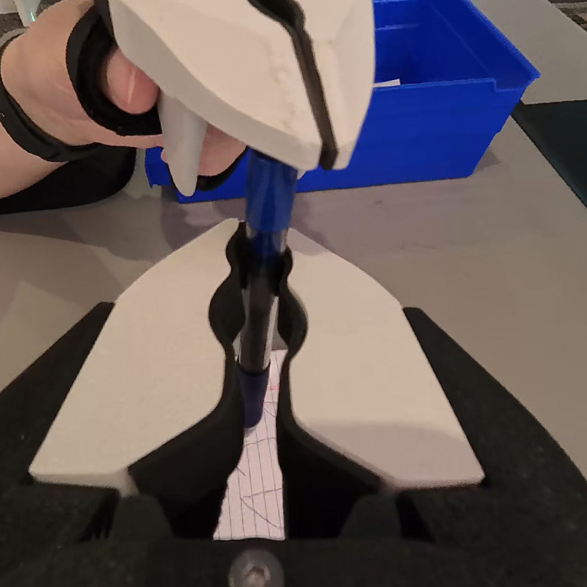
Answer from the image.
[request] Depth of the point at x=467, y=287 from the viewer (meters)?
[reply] The point at x=467, y=287 sits about 0.342 meters away.
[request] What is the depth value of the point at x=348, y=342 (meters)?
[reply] Its depth is about 0.087 meters.
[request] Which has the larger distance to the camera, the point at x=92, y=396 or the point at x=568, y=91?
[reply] The point at x=568, y=91, it's more distant.
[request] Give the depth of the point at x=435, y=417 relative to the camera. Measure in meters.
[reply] Somewhere near 0.075 meters.
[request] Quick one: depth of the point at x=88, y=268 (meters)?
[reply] It's about 0.334 meters away.
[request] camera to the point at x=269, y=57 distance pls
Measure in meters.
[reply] I'd estimate 0.078 meters.
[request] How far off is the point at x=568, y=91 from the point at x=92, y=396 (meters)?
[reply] I get 0.595 meters.
